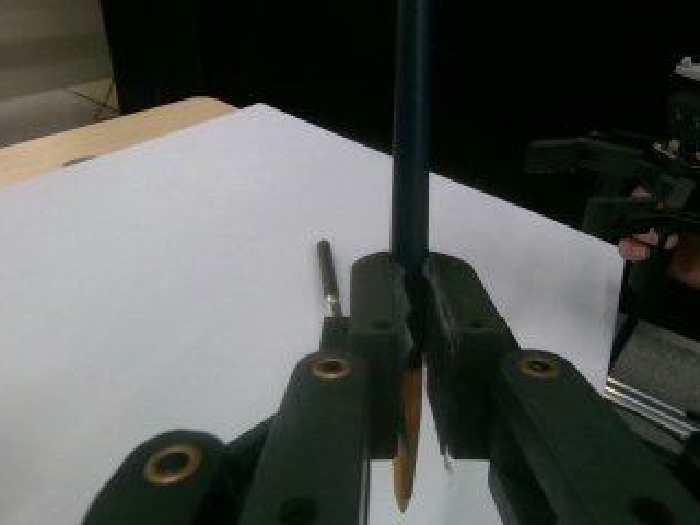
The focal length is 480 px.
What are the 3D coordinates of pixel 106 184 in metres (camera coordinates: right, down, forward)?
(-0.221, -0.071, 0.436)

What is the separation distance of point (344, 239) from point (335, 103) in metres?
0.860

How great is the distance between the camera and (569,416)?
0.061m

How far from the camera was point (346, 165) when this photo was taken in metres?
0.553

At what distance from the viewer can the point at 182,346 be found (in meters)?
0.305

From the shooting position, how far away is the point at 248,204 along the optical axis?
0.449 metres

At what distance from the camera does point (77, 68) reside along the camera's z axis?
1.616 metres

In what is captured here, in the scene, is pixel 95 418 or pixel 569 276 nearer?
pixel 95 418

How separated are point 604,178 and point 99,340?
36.8 cm

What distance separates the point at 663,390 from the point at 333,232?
973mm

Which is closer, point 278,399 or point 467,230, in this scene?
point 278,399

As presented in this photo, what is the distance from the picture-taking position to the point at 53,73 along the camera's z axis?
1550mm

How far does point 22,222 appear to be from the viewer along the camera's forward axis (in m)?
0.373

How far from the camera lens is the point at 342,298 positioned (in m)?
0.368

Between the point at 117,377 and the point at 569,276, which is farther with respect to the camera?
the point at 569,276

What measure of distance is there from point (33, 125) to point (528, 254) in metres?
1.896

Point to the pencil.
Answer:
[407,132]

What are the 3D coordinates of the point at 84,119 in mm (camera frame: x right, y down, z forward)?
(-1021, -552, 1845)
